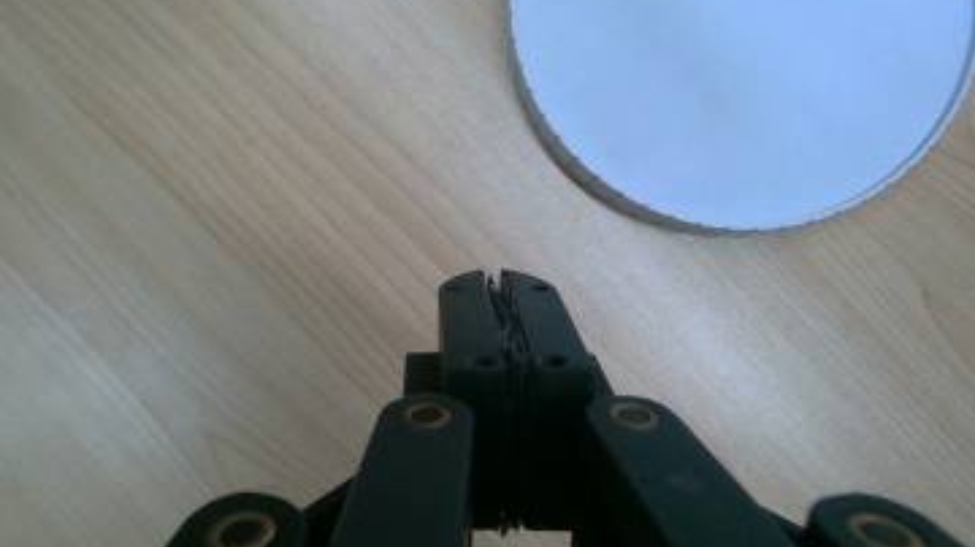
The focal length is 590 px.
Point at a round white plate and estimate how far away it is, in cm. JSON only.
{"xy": [740, 90], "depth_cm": 21.3}
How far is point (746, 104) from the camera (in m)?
0.21
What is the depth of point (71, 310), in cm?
23.4
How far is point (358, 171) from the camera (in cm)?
23.0
